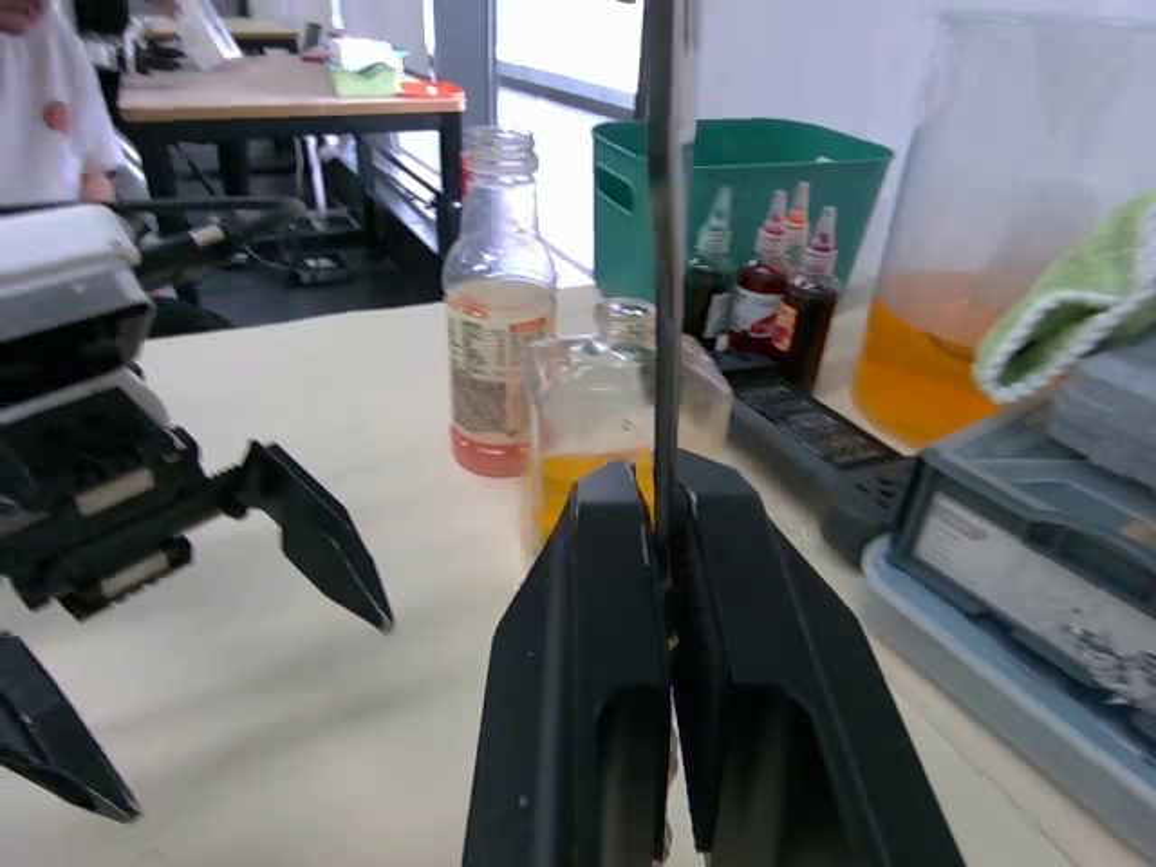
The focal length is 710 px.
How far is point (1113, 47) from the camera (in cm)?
34.6
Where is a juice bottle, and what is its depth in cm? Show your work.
Location: (764, 275)
Edges: (747, 350), (780, 189)
Span in the image = sqrt((780 - 747)^2 + (350 - 189)^2) = 164 px
Actual span: about 11.5 cm
Distance from the camera = focal length * actual span / span in the image = 710 * 11.5 / 164 = 49.8 cm
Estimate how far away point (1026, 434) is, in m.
0.327
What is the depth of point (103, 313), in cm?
17.4
